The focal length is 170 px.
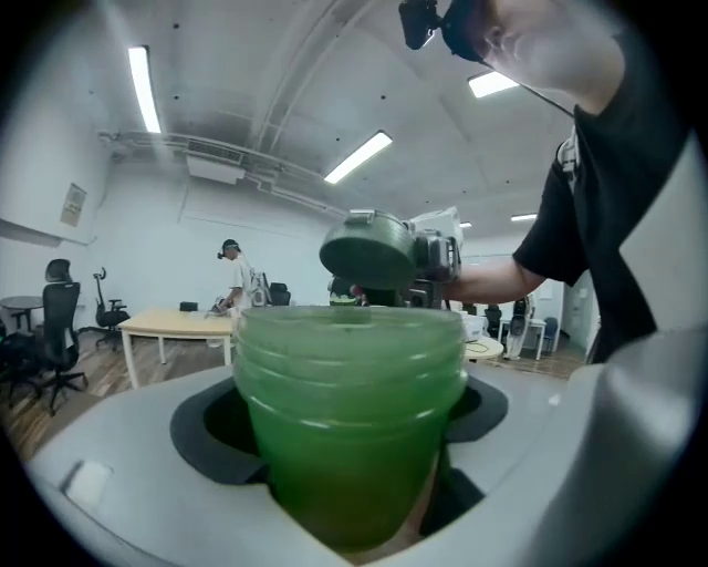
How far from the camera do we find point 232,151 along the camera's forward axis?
5.813 feet

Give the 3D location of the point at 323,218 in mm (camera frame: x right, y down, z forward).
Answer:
(-622, -1461, 3776)

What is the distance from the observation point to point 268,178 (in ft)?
7.980

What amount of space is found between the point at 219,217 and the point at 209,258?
76.7 cm

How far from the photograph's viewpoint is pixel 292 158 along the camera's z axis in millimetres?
2774

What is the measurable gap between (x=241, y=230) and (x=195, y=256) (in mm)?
959

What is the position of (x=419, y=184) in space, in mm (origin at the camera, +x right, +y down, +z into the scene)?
(1648, -2262, 3429)

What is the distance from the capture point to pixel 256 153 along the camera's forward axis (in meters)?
1.826

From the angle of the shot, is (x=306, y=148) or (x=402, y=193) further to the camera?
(x=402, y=193)

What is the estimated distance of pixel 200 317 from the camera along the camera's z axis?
4.529ft

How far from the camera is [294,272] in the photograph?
11.301 feet

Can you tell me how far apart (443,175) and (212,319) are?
15.164 feet

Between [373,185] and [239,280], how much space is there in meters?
3.570

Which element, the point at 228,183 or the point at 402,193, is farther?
the point at 402,193

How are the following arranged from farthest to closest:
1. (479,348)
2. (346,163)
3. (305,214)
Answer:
(305,214) > (346,163) > (479,348)

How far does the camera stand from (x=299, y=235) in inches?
135.92

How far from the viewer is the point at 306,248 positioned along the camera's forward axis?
3579 mm

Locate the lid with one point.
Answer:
[371, 254]
